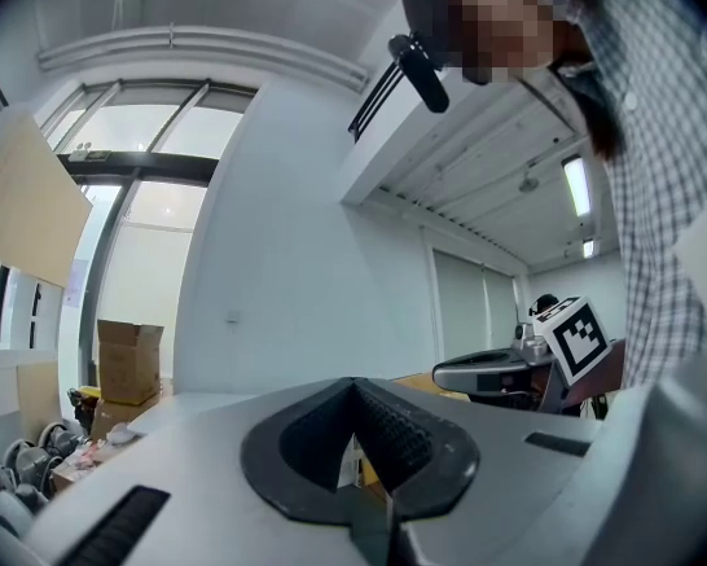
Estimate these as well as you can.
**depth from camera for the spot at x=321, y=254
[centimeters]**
159.0 cm

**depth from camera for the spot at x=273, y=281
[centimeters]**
135.1 cm

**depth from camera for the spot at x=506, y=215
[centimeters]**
230.4 cm

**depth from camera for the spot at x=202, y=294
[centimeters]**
108.9 cm

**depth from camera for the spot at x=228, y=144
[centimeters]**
137.2 cm

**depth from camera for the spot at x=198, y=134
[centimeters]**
155.9 cm

